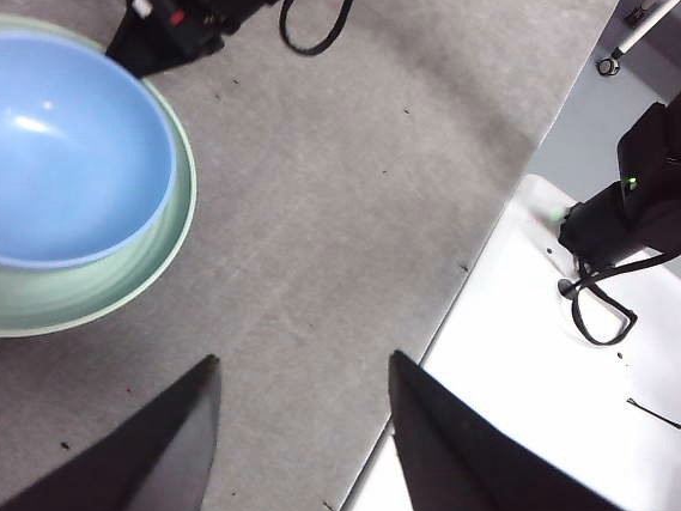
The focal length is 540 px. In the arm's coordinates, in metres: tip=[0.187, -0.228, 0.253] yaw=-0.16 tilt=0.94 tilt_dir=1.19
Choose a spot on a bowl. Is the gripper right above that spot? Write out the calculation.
Bowl: at (36, 144)
Where the gripper would land: (194, 493)
Gap right in the image: about -0.118 m
Gap up in the image: about 0.178 m
Image right, in the arm's axes = (cos(yaw), sin(yaw)) = (cos(-0.16), sin(-0.16)) = (0.987, -0.159)
Image up, in the arm's axes = (-sin(yaw), cos(yaw)) = (0.159, 0.987)
Move = gap right * image right + gap up * image up = -0.118 * (0.987, -0.159) + 0.178 * (0.159, 0.987) = (-0.088, 0.194) m
Goal = tip + move = (0.187, -0.228) + (-0.088, 0.194) = (0.099, -0.034) m
Distance to move = sqrt((-0.088)^2 + 0.194^2) = 0.213 m
Lined up (within 0.02 m)? 0.213 >= 0.02, so no
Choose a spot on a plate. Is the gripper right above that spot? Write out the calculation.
Plate: at (72, 298)
Where the gripper would land: (194, 493)
Gap right in the image: about -0.080 m
Gap up in the image: about 0.089 m
Image right, in the arm's axes = (cos(yaw), sin(yaw)) = (cos(-0.16), sin(-0.16)) = (0.987, -0.159)
Image up, in the arm's axes = (-sin(yaw), cos(yaw)) = (0.159, 0.987)
Move = gap right * image right + gap up * image up = -0.080 * (0.987, -0.159) + 0.089 * (0.159, 0.987) = (-0.065, 0.101) m
Goal = tip + move = (0.187, -0.228) + (-0.065, 0.101) = (0.122, -0.127) m
Distance to move = sqrt((-0.065)^2 + 0.101^2) = 0.120 m
Lined up (within 0.02 m)? 0.120 >= 0.02, so no
